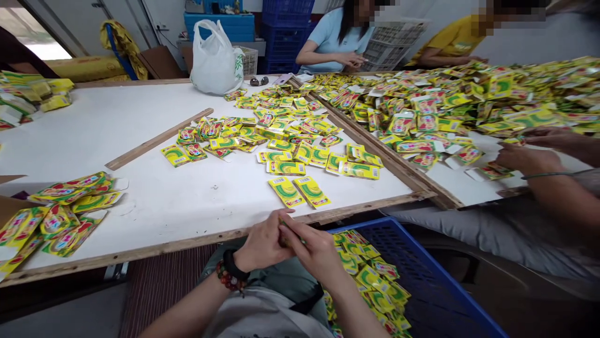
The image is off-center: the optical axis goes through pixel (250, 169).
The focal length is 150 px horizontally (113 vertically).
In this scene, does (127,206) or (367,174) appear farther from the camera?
(367,174)

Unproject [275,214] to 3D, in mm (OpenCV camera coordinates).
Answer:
(46, 109, 266)

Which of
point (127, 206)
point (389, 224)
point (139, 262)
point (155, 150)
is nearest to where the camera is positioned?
point (127, 206)

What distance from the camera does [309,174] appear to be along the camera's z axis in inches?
18.22

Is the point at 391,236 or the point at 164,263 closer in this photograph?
the point at 391,236

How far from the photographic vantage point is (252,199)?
401 mm

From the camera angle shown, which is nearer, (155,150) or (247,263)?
(247,263)

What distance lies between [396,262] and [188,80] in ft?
5.532

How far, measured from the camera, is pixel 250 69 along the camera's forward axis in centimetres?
178.6

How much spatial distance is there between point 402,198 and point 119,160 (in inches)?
33.40

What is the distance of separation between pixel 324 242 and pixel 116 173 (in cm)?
58.8

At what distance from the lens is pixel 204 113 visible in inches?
26.36

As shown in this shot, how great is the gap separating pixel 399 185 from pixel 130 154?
0.882 meters

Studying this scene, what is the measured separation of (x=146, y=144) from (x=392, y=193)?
0.817m

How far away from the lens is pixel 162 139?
1.793 ft

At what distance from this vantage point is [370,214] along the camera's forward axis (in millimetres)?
845

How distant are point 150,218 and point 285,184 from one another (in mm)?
371

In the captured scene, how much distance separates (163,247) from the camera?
30.4 cm

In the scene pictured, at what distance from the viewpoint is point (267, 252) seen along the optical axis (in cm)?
24.7

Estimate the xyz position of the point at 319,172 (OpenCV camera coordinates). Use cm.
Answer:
(22.3, 1.7, 47.0)

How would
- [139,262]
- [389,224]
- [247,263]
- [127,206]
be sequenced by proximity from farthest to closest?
1. [139,262]
2. [389,224]
3. [127,206]
4. [247,263]

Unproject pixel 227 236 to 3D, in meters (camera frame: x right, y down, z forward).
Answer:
(-0.049, 0.193, 0.318)

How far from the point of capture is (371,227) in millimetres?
742
